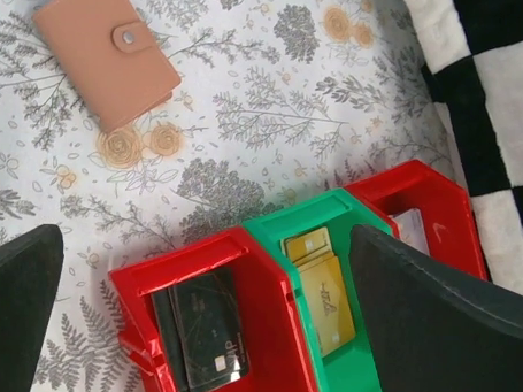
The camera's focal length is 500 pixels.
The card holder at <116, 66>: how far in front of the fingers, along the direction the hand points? 22 cm
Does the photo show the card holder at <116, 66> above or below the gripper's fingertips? above
